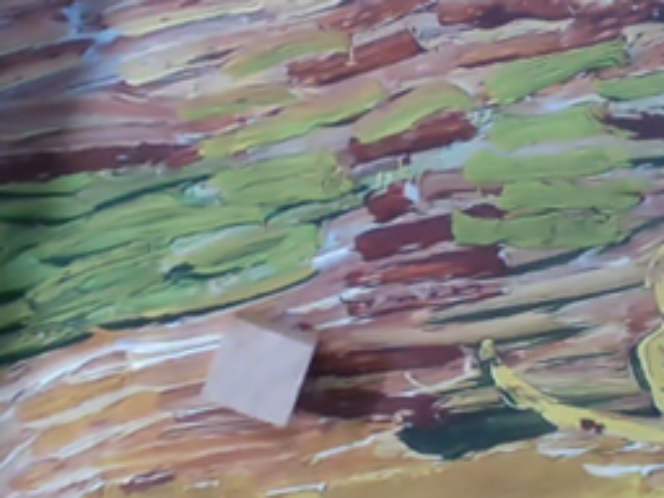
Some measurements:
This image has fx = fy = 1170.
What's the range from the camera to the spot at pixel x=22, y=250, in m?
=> 0.423
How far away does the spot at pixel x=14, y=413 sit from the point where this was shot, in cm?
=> 42.3
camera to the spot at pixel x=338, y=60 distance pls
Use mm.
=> 420
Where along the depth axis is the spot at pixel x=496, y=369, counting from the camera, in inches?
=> 16.5
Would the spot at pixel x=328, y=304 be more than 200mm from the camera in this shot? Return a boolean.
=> True
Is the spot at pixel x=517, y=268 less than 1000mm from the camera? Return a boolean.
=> True
